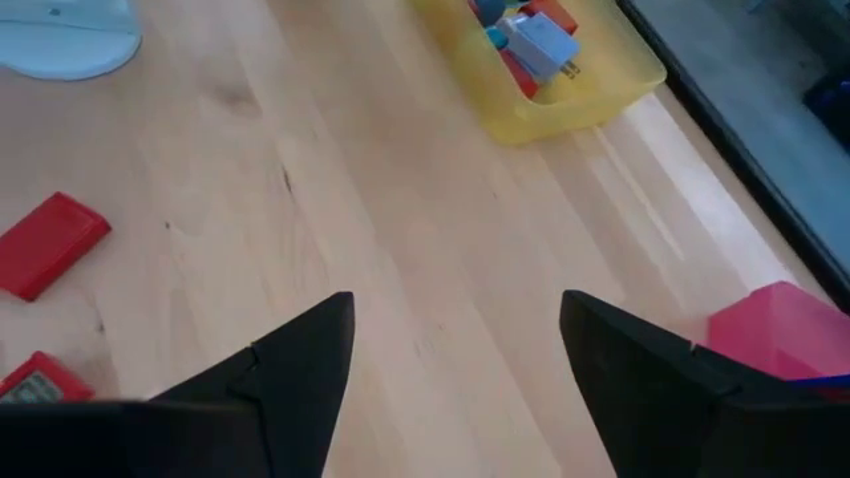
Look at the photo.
Q1. Scanning the image from left to right, would you reach the red block at (x=63, y=227) after or before the gripper? Format: JSON
A1. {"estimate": "before"}

Q2. After a quarter turn clockwise of the image, which of the red block at (x=63, y=227) or the red digital clock at (x=43, y=383) lies closer to the left edge? Format: JSON
A2. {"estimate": "the red digital clock"}

Q3. Which half of the photo should I crop off to remove the red digital clock at (x=43, y=383), left or right? Format: JSON
A3. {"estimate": "left"}

Q4. If the camera pans left, does the red digital clock at (x=43, y=383) leave the frame later or earlier than whatever is at the centre right now? Format: JSON
A4. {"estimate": "later"}

